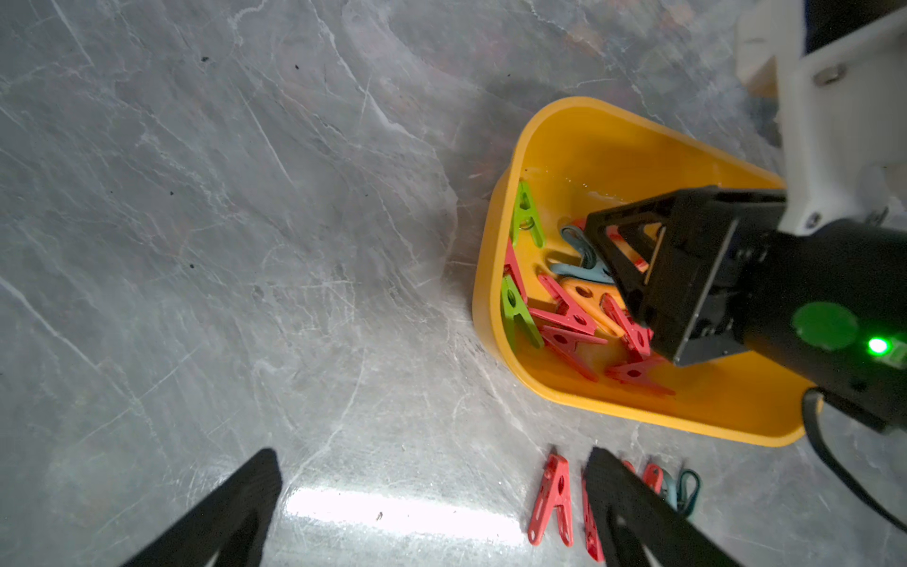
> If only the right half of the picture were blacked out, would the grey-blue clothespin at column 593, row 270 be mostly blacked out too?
yes
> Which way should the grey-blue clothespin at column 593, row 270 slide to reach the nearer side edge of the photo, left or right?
right
